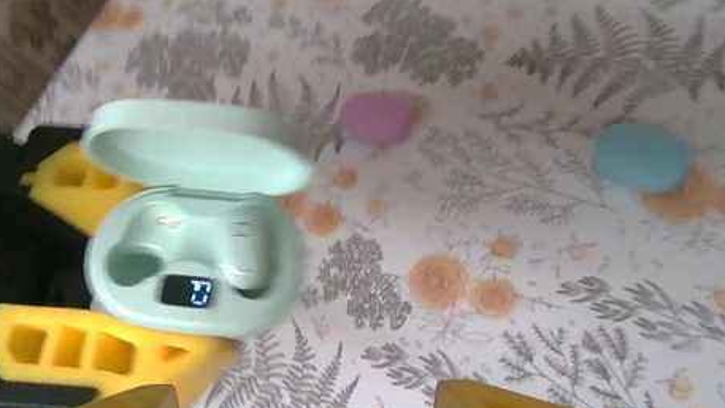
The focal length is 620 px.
Can you estimate how wide the closed pink case seen at <376, 119> actually is?
A. 3.4 inches
B. 2.4 inches
B
What's the camera's distance to the closed pink case seen at <376, 119>?
A. 9.9 inches
B. 4.9 inches
C. 19.9 inches
D. 39.9 inches
C
At what distance from the camera does the closed blue case seen at <643, 154> appear?
A. 41.1 inches
B. 65.2 inches
C. 25.9 inches
D. 16.3 inches
D
